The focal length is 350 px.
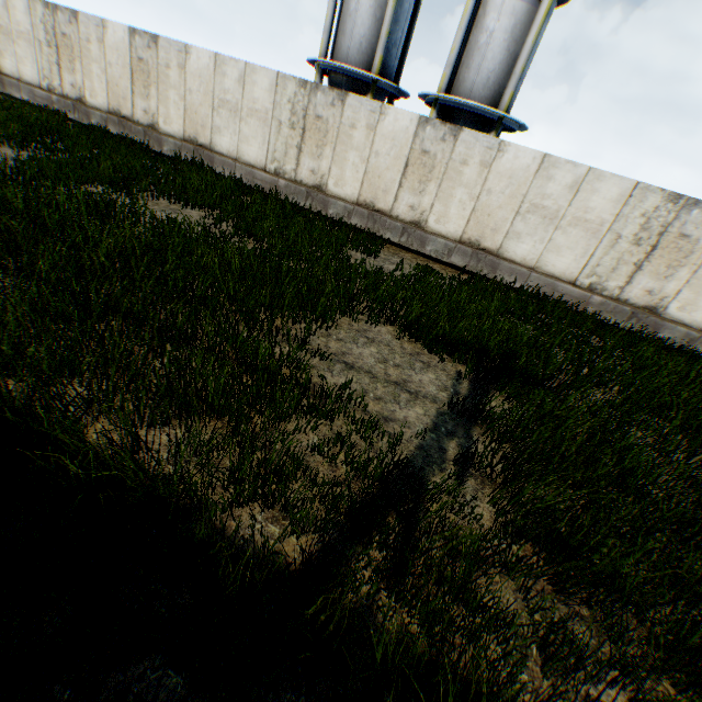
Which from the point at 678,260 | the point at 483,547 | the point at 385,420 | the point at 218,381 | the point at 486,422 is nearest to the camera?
the point at 483,547

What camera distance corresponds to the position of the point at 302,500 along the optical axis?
294 centimetres

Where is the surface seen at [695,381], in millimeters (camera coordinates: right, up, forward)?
(6983, -611, 7105)

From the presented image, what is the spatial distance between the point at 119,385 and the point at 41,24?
1907cm

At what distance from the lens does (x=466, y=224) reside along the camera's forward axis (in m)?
11.0

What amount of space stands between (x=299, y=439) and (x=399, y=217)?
9878 mm

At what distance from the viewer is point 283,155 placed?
40.1 ft

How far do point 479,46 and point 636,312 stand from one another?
12006 millimetres

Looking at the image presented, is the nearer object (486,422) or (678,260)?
(486,422)

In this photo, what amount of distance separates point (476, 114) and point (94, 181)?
14430 millimetres

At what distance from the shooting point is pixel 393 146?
10898mm

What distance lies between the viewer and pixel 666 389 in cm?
638

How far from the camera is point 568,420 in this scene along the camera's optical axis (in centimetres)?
455

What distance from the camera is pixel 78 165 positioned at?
895cm

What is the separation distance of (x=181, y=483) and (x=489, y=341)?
18.5 feet

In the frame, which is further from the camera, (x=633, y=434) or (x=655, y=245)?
(x=655, y=245)

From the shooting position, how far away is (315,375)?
4652 mm

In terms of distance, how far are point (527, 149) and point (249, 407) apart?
1048 cm

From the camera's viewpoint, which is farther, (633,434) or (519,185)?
(519,185)

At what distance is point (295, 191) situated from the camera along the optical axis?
1255 cm

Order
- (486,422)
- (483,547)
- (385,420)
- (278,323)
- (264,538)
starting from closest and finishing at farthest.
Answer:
(264,538) < (483,547) < (385,420) < (486,422) < (278,323)

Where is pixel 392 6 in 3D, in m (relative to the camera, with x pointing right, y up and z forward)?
(1.67, 13.99, 14.23)

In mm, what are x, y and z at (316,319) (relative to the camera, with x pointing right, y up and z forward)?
(-568, 514, 5766)
